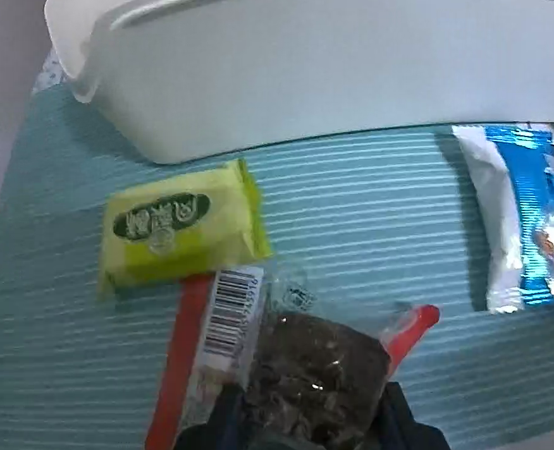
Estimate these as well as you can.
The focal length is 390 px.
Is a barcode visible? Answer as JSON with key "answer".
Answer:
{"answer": "yes"}
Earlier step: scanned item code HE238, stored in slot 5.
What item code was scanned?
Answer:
HE238
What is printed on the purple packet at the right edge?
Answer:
It's blue and white, not purple.
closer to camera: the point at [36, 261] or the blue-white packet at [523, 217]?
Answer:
Measured from the camera, the closer of the point at [36, 261] and the blue-white packet at [523, 217] is the blue-white packet at [523, 217].
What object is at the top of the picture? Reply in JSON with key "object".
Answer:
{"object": "white plastic bin"}
